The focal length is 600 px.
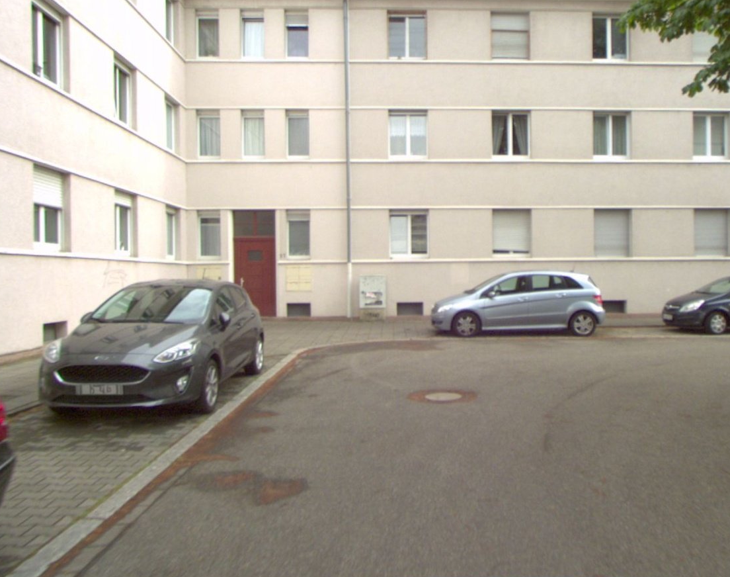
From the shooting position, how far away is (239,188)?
18.3 metres

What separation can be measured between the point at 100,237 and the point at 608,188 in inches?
545

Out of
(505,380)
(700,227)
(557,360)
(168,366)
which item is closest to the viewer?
(168,366)

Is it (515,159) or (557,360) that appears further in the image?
(515,159)

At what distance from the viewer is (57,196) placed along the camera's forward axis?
1181 centimetres

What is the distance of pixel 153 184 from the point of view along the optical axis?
52.2ft

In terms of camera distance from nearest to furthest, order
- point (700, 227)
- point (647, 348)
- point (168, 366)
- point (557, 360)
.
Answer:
point (168, 366) → point (557, 360) → point (647, 348) → point (700, 227)

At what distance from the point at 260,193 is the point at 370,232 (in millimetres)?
3457

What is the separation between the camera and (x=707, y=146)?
17942mm

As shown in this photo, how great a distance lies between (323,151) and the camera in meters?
18.1

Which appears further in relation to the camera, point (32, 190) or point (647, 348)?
point (647, 348)

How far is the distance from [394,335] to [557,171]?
7.29 meters

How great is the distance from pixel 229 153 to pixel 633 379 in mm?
13561

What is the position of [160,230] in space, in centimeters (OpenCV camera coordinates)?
(-526, -152, 1635)

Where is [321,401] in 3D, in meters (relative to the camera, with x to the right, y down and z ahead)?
(-0.52, 1.47, 7.99)

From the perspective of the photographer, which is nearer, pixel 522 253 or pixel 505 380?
pixel 505 380

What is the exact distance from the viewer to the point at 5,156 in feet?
33.0

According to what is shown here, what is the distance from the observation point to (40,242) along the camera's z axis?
11.4 m

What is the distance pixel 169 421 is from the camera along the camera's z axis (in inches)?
246

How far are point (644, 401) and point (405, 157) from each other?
47.9 feet

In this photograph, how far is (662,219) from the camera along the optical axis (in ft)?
57.6

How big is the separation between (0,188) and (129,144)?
16.1ft

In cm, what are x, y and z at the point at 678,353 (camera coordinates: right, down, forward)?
(621, 129, 1132)
